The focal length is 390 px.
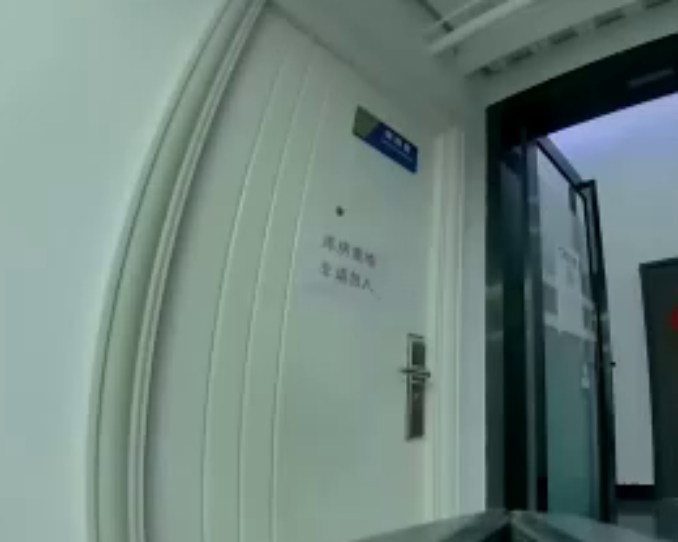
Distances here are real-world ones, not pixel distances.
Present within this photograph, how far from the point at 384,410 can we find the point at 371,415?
0.050m

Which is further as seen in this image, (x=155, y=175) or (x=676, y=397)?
(x=676, y=397)

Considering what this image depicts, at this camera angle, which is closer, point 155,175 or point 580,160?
point 155,175

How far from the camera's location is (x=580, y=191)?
192.8 cm

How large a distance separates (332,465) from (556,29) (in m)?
1.769

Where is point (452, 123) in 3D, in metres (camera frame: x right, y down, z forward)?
(0.428, -0.614, 1.539)

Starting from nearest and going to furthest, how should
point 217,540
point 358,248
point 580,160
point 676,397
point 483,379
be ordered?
point 217,540 < point 358,248 < point 483,379 < point 676,397 < point 580,160

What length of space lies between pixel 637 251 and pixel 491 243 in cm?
272.3

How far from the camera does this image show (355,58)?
128.0 centimetres

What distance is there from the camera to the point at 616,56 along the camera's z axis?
50.49 inches

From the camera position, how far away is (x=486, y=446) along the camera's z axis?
1.278m

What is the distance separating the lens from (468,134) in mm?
1601

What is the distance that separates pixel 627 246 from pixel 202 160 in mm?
3832

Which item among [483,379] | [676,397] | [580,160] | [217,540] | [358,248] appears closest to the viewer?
[217,540]

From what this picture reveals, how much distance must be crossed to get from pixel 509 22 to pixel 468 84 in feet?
1.120

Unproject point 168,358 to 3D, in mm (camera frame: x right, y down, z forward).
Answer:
(-342, 162, 805)

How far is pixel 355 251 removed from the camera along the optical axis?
1149mm

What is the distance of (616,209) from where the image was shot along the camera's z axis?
3.352 metres

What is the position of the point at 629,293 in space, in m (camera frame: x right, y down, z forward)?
(2.739, 0.170, 3.058)

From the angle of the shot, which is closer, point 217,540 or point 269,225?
point 217,540

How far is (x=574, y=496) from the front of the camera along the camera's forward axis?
1274mm

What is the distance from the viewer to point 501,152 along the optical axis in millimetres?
1622

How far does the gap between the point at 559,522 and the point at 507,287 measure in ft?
4.812
